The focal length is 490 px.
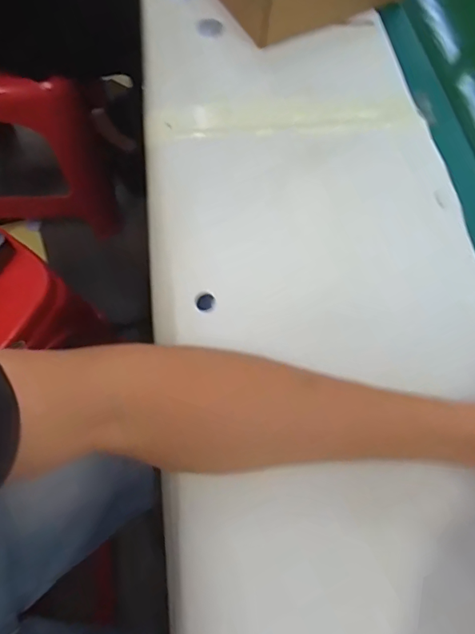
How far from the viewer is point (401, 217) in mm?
430

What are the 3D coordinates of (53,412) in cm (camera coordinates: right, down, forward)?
(-9.5, 4.8, 26.0)

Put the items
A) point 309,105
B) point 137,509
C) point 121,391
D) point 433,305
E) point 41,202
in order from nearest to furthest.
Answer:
point 121,391 → point 433,305 → point 309,105 → point 137,509 → point 41,202

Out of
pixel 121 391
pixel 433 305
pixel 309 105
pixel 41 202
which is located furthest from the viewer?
pixel 41 202

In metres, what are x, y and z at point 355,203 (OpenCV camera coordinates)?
(0.108, -0.104, 0.436)

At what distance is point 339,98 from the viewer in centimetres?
46.2

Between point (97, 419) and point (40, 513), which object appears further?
point (40, 513)

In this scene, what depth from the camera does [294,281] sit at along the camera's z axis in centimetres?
44.5

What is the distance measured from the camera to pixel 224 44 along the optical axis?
480 mm

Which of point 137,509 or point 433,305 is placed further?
point 137,509

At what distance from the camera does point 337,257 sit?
441mm

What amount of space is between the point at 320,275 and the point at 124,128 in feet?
2.674

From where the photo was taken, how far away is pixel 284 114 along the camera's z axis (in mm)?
457

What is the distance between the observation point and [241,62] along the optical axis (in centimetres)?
47.1

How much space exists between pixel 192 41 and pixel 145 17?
6.4 cm

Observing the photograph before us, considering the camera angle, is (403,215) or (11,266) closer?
(403,215)

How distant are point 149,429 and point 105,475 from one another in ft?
0.858

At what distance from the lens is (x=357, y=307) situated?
1.423 ft

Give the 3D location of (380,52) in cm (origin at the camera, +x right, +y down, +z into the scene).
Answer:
(15.1, -27.8, 48.4)

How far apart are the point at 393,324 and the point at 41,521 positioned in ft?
1.224

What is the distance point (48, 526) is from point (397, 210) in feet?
1.440

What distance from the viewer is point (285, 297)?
17.48 inches
